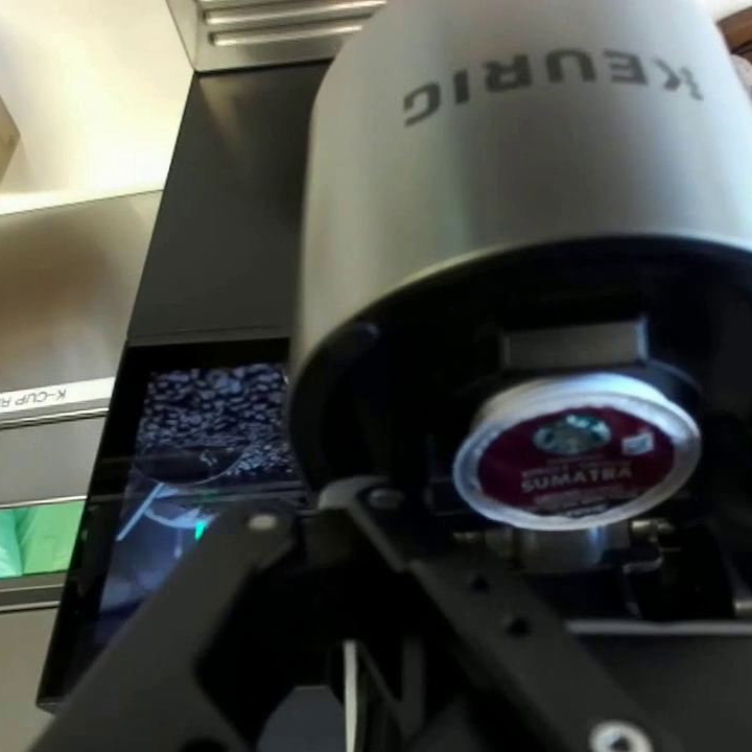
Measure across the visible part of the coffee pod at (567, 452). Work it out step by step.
Real size ≈ 5.0 cm
Opposite edges: (453, 462), (701, 441)
Size in pixels = √((701 − 453)² + (462 − 441)²) = 249 px
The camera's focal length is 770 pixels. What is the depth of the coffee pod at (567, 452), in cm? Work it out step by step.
Depth = focal length × real size ÷ size in pixels = 770 × 5.0 ÷ 249 = 15.5 cm
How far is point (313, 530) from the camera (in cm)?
12.3
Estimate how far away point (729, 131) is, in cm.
14.4
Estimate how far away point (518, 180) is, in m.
0.129
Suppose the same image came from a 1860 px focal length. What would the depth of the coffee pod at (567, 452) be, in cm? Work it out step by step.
Depth = focal length × real size ÷ size in pixels = 1860 × 5.0 ÷ 249 = 37.3 cm
